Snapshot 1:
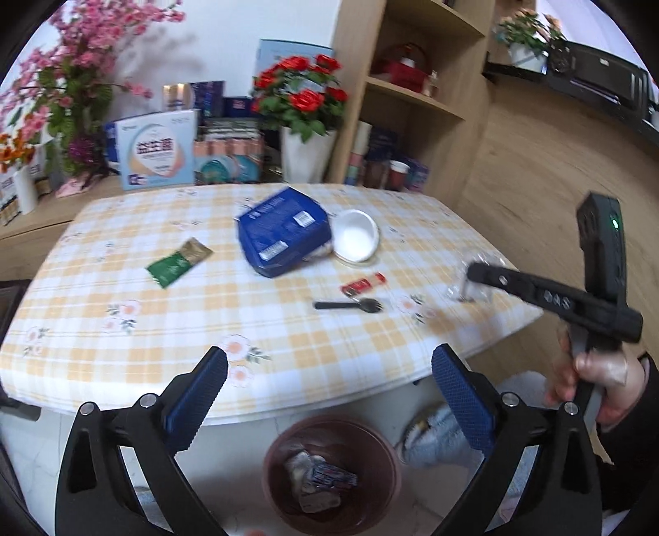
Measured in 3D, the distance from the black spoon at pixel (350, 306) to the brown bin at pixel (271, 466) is 0.339 meters.
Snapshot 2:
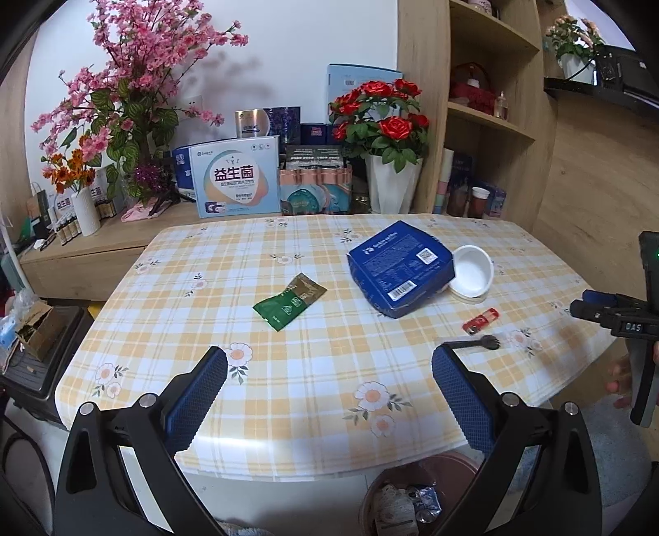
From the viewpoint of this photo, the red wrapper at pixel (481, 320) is 0.344 meters away.
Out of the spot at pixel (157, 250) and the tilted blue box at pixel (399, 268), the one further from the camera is the spot at pixel (157, 250).
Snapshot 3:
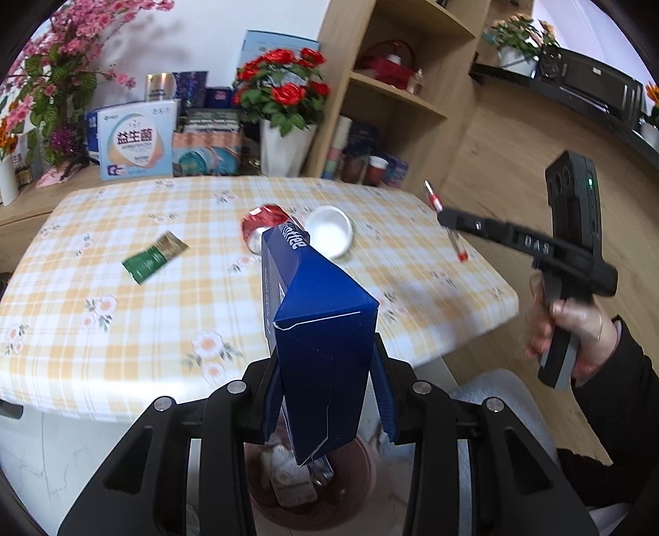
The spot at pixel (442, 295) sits 0.472 meters from the camera.
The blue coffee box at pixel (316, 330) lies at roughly 0.091 meters from the camera.
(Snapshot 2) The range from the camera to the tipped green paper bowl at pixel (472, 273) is 0.389 meters.
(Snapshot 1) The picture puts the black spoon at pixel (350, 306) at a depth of 0.368 meters.
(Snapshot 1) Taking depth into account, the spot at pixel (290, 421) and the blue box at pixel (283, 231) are 0.568 meters apart.
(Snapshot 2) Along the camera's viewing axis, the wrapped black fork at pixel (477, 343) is 0.316 meters out.
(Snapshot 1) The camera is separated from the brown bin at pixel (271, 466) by 0.364 meters.
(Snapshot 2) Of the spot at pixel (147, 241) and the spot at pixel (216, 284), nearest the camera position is the spot at pixel (216, 284).
